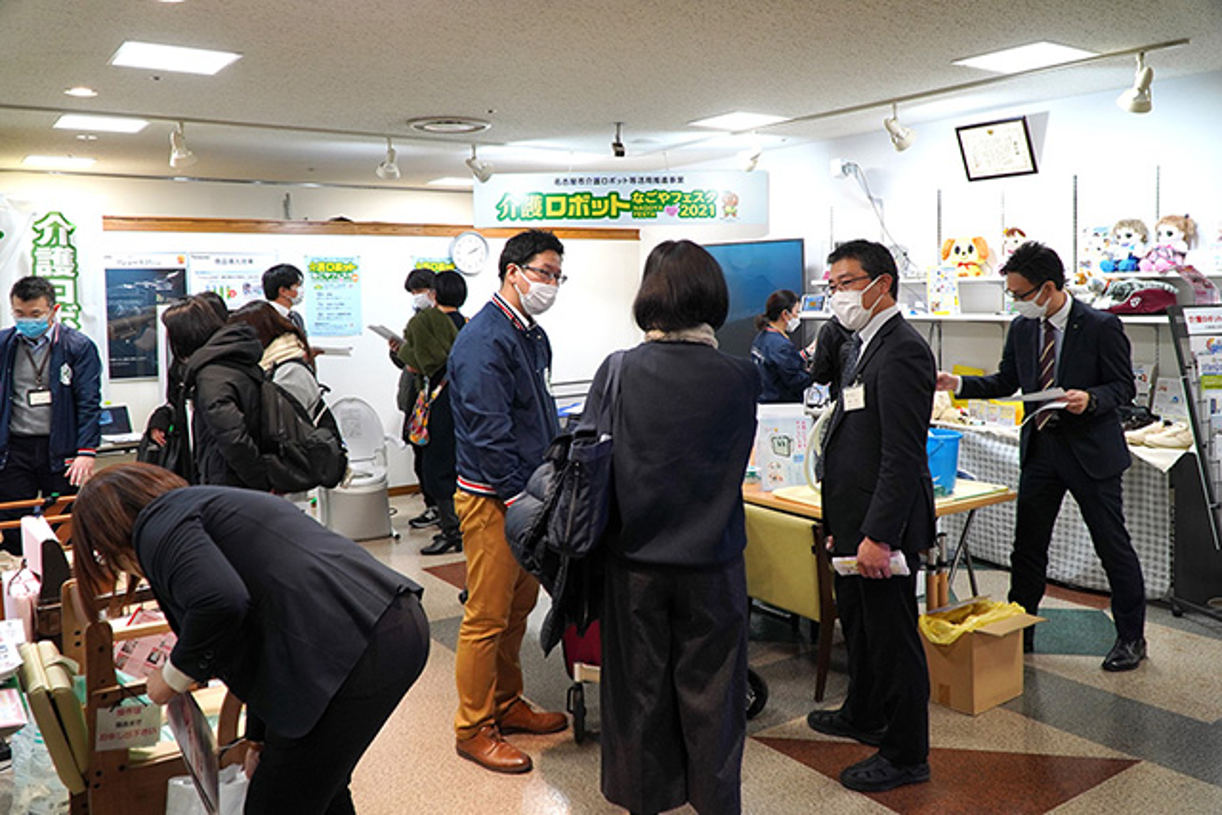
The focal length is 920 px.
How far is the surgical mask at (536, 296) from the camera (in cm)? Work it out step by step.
Edge pixels: (519, 296), (557, 296)
Physical size ≈ 12.5 cm
Size in the image = 557 - 519 = 38 px
Depth = focal length * physical size / size in the image = 920 * 12.5 / 38 = 302.6 cm
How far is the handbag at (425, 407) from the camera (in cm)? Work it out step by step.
Edge pixels: (441, 378), (421, 446)
Physical size ≈ 40.4 cm
Size in the image = sqrt((441 - 421)^2 + (446 - 378)^2) = 71 px
Depth = focal length * physical size / size in the image = 920 * 40.4 / 71 = 523.5 cm
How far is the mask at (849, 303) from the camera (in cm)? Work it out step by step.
Edge pixels: (873, 282), (846, 329)
Physical size ≈ 16.0 cm
Size in the image = sqrt((873 - 846)^2 + (329 - 282)^2) = 54 px
Depth = focal length * physical size / size in the image = 920 * 16.0 / 54 = 272.6 cm
